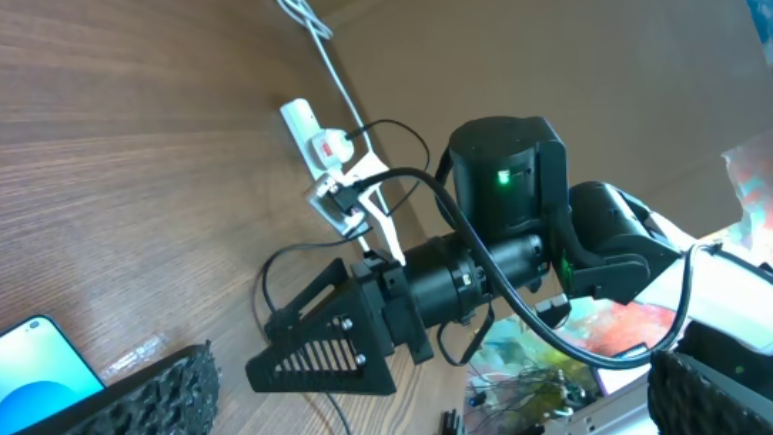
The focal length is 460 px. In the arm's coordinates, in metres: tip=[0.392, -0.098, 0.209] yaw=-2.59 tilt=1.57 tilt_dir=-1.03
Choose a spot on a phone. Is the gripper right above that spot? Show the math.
Phone: pixel (39, 377)
Spot straight below the gripper: below the image
Offset right in the image ≈ -0.004 m
Offset up in the image ≈ 0.091 m
Image right, in the arm's axes = (cos(yaw), sin(yaw)) = (cos(-2.59), sin(-2.59)) = (-0.852, -0.524)
Image up, in the arm's axes = (-sin(yaw), cos(yaw)) = (0.524, -0.852)
Move = offset right × image right + offset up × image up = -0.004 × (-0.852, -0.524) + 0.091 × (0.524, -0.852) = (0.051, -0.075) m
Target = tip + move = (0.392, -0.098) + (0.051, -0.075) = (0.443, -0.173) m
Distance to move = √(0.051² + (-0.075)²) = 0.091 m
Lined up (within 0.02 m)? 0.091 ≥ 0.02, so no
